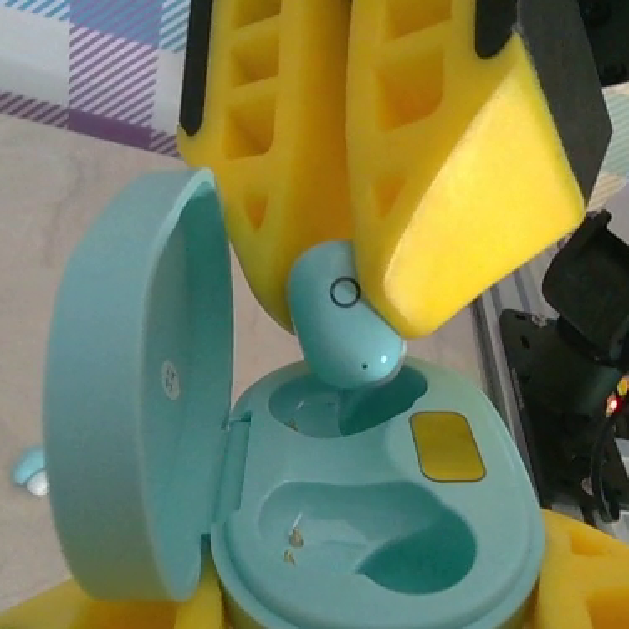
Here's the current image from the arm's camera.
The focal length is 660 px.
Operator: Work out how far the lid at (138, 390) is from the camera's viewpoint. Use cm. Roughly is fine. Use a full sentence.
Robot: The distance between the lens and the lid at (138, 390) is 6 centimetres.
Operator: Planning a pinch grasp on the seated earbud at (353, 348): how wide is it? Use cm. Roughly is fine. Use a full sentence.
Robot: The true width of the seated earbud at (353, 348) is 1 centimetre.
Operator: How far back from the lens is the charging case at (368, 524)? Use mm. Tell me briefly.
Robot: The charging case at (368, 524) sits 80 millimetres from the camera.
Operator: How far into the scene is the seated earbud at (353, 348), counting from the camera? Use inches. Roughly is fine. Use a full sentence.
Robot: The camera sees the seated earbud at (353, 348) at a depth of 3 inches.
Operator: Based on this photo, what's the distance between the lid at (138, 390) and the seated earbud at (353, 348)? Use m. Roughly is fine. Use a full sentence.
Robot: Measured point to point, the lid at (138, 390) and the seated earbud at (353, 348) are 0.04 metres apart.
